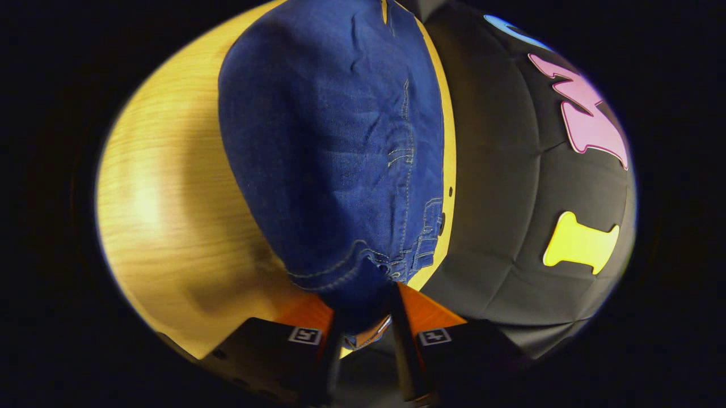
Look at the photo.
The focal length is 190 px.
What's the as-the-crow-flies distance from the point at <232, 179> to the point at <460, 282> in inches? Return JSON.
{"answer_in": 23.3}
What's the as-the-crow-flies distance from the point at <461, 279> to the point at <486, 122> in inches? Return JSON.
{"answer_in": 19.5}
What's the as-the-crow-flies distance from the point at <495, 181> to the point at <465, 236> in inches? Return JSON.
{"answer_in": 7.2}
